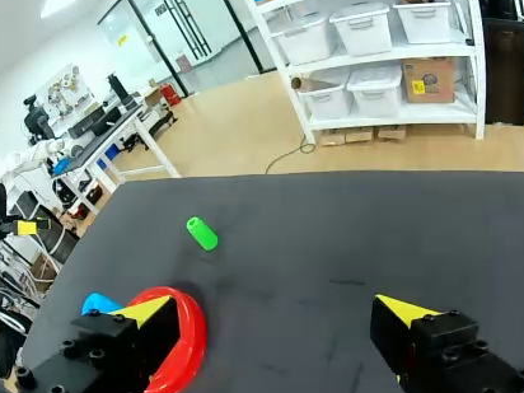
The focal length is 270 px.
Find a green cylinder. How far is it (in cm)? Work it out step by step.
Location: (199, 228)
Opposite edges: (190, 218), (214, 247)
Apparent size = √((214 - 190)² + (247 - 218)²) = 38 px
Actual size ≈ 5.7 cm
Depth = focal length × actual size / apparent size = 270 × 5.7 / 38 = 40.5 cm
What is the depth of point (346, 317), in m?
0.264
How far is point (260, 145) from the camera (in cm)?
199.4
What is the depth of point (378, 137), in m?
1.497
